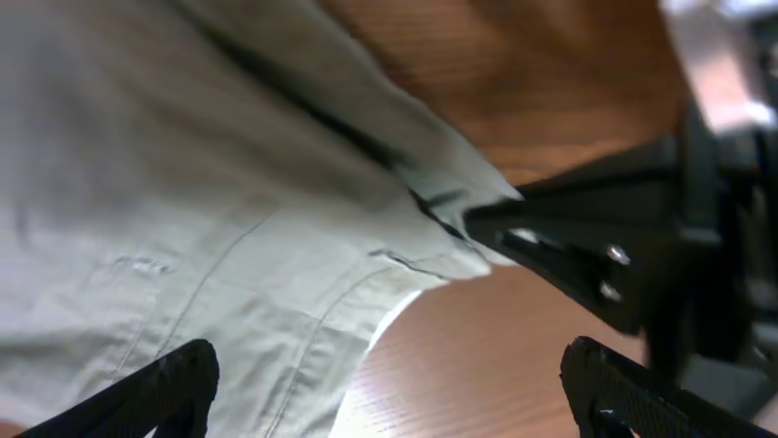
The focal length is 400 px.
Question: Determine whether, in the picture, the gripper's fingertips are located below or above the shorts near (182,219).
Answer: below

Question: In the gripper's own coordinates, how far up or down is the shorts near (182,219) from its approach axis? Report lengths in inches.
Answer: down: 0.9

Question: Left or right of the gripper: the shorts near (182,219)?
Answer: left

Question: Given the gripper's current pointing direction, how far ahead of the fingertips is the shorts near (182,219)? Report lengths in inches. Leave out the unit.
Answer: 4.9

